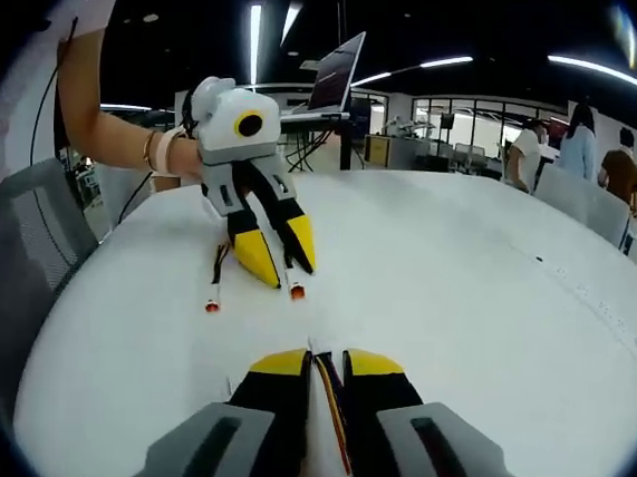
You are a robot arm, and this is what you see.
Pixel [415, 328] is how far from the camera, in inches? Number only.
5.5
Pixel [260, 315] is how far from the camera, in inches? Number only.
6.0
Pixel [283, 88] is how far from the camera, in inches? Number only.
218.4
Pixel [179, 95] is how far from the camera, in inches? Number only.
181.6
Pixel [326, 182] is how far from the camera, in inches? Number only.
19.6
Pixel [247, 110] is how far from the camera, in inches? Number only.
6.9
